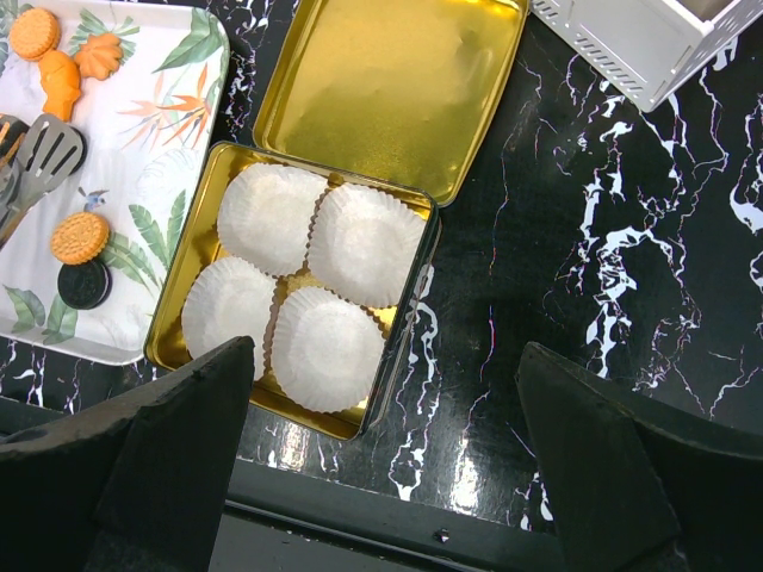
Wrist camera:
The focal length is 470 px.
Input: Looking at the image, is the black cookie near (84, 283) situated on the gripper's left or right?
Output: That's left.
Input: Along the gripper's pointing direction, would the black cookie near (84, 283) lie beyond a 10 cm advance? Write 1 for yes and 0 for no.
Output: 1
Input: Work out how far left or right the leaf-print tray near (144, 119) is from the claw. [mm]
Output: That's 207 mm left.
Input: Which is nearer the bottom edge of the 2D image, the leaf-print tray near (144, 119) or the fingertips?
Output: The fingertips are closer to the bottom edge than the leaf-print tray near (144, 119).
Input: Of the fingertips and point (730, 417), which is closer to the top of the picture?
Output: The fingertips are nearer the top of the picture than point (730, 417).
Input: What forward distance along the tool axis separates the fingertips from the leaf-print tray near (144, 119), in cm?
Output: Approx. 29.3 cm.
